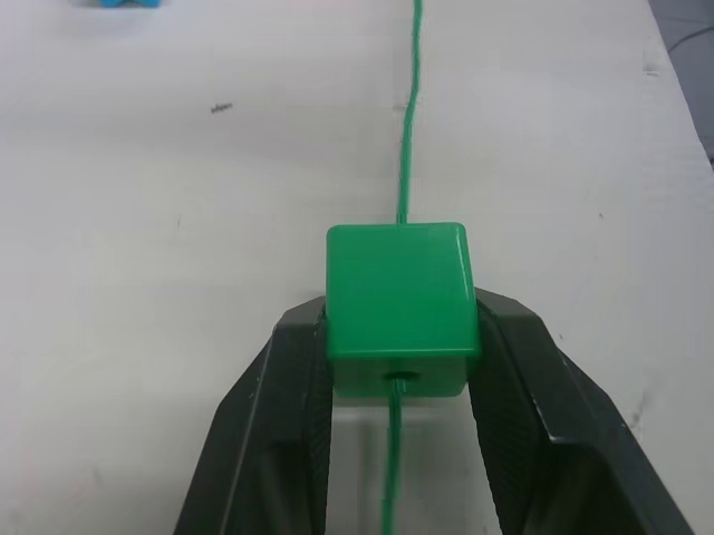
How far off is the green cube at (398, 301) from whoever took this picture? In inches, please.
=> about 3.3 in
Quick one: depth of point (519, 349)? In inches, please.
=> about 2.7 in
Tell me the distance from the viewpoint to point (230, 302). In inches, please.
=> about 4.5 in
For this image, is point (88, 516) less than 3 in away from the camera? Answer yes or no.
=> no
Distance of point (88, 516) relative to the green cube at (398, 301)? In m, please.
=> about 0.082 m
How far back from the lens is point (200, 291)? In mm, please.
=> about 117 mm
